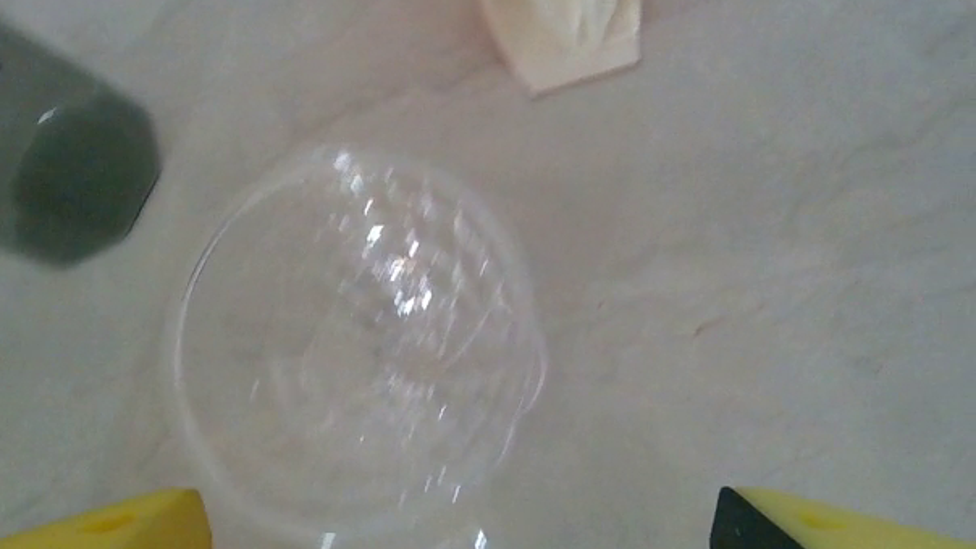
Operator: Which direction in the camera image, right or left, would you advise sending the gripper so it ends up nearer the grey cup?
Robot: Left
Operator: For the longest reach from an image edge to the grey cup, should the arm enter from the left or right edge?
Robot: Right
